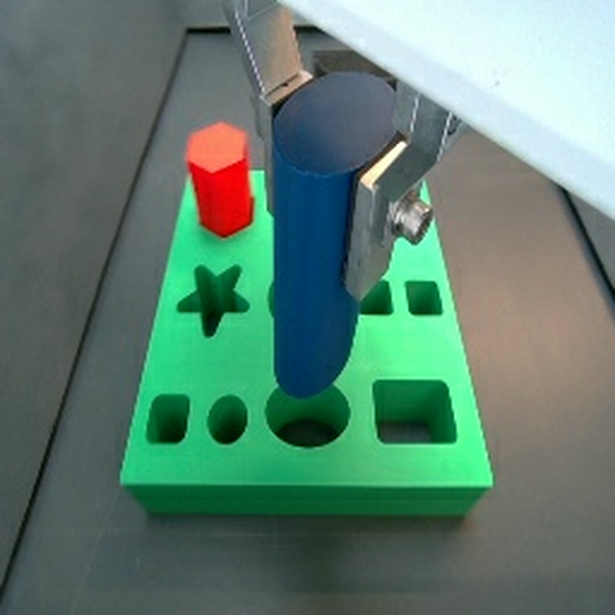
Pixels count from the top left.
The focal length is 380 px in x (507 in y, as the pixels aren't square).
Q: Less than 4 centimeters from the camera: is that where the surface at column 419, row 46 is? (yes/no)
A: No.
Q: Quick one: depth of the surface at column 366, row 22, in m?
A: 0.077 meters.
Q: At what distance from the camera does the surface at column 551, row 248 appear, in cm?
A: 38.6 centimeters.
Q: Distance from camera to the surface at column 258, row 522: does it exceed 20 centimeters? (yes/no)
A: Yes.
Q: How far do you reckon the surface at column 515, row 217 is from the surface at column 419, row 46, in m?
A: 0.395 meters.
